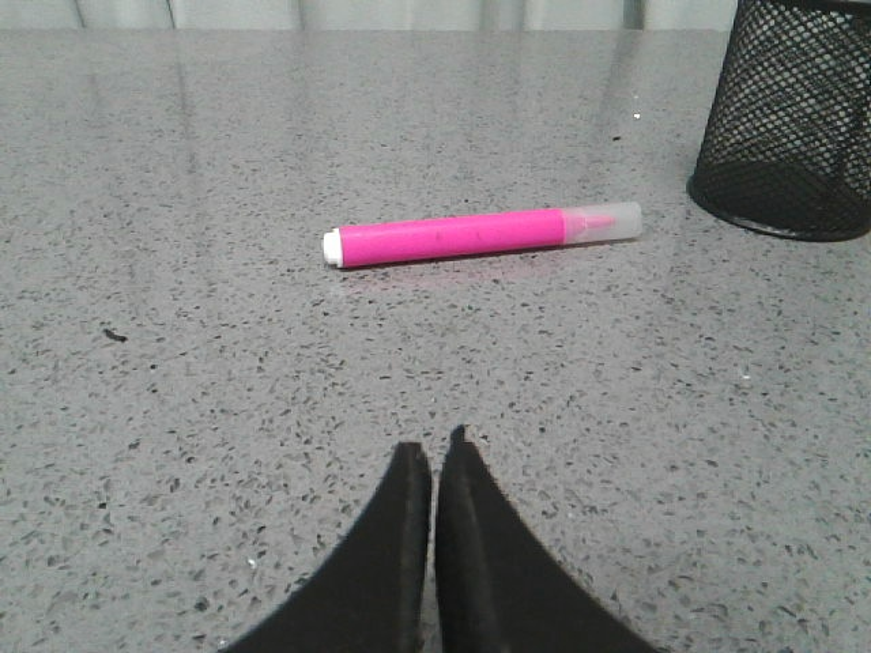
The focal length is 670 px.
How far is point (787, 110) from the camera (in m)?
0.262
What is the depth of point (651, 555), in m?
0.161
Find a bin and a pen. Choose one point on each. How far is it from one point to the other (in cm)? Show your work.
Bin: at (794, 116), depth ≈ 26.2 cm
Pen: at (477, 234), depth ≈ 26.5 cm
Difference across the image ≈ 13.0 cm
Depth difference = 26.5 − 26.2 = 0.3 cm
Distance = √(difference across the image² + depth difference²) = √(13.0² + 0.3²) = 13.0 cm
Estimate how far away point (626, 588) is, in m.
0.153
